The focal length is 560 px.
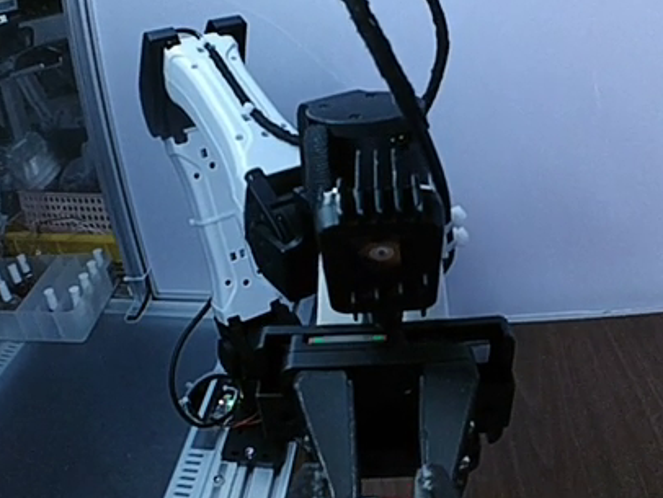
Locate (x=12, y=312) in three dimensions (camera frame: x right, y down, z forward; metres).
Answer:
(-0.492, 0.107, 0.759)

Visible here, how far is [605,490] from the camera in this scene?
19.18 inches

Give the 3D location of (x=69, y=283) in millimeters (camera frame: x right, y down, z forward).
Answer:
(-409, 60, 803)

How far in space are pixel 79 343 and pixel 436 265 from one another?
750mm

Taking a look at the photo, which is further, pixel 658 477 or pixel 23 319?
pixel 23 319

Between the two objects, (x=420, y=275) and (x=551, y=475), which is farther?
(x=551, y=475)

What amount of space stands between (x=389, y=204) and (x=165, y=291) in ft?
2.509

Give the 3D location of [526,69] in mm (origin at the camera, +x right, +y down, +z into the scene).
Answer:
(237, -216, 620)

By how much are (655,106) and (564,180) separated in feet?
0.527

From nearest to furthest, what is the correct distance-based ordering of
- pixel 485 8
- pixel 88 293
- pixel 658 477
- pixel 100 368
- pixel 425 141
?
pixel 425 141
pixel 658 477
pixel 485 8
pixel 100 368
pixel 88 293

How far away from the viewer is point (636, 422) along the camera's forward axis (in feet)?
1.820

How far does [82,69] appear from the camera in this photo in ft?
2.206

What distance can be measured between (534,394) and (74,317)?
64.2 centimetres

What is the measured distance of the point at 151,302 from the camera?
33.43 inches

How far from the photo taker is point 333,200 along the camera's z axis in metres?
0.152

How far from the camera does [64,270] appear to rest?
32.91 inches

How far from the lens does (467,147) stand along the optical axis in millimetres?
680

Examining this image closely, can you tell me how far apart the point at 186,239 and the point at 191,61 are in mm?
422

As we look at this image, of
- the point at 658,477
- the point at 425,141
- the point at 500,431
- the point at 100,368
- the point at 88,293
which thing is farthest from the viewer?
the point at 88,293

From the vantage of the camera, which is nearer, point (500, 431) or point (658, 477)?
point (500, 431)

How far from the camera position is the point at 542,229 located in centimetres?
72.3

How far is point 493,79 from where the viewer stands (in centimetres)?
63.3

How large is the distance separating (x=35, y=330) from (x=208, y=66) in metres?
0.573
